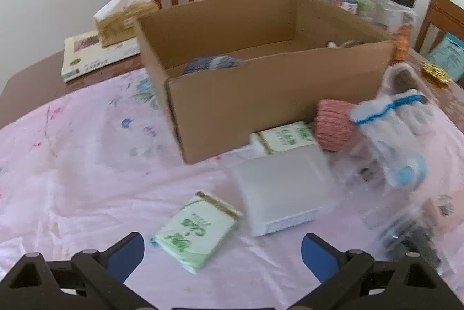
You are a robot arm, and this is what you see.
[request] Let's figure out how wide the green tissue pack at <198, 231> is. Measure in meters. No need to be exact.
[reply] In reality, the green tissue pack at <198, 231> is 0.06 m wide.
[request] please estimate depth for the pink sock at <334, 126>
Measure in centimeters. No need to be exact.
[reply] The camera is separated from the pink sock at <334, 126> by 26 cm.
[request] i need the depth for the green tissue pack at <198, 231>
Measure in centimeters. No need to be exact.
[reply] The range from the camera to the green tissue pack at <198, 231> is 21 cm.
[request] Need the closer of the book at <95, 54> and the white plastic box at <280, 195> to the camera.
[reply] Of the book at <95, 54> and the white plastic box at <280, 195>, nearest the camera position is the white plastic box.
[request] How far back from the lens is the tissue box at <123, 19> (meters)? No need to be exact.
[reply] The depth of the tissue box at <123, 19> is 0.43 m.
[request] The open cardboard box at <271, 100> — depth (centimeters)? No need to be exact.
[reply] The depth of the open cardboard box at <271, 100> is 25 cm.
